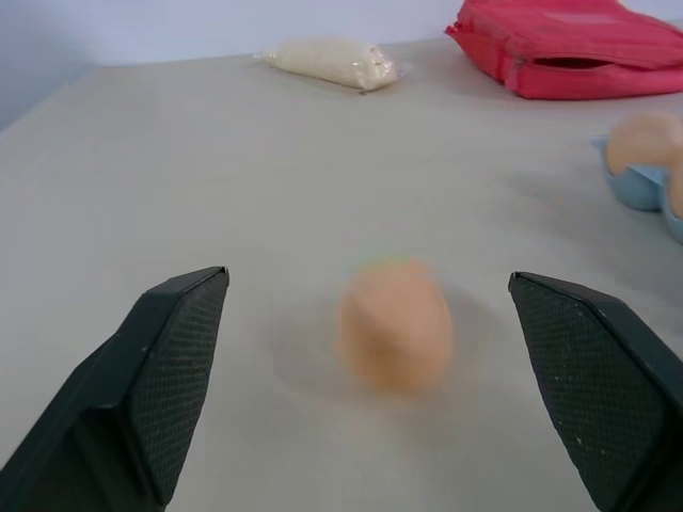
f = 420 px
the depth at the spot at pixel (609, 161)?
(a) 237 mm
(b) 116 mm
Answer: (a) 237 mm
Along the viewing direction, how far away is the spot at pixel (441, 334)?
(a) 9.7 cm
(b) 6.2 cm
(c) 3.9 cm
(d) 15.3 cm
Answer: (d) 15.3 cm
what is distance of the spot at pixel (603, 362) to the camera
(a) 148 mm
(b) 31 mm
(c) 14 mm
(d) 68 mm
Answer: (d) 68 mm
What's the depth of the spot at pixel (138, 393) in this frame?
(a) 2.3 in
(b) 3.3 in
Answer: (a) 2.3 in
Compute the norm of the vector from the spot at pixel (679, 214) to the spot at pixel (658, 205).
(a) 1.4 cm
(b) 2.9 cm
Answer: (b) 2.9 cm
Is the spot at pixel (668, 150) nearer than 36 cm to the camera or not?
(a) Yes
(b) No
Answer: (a) Yes
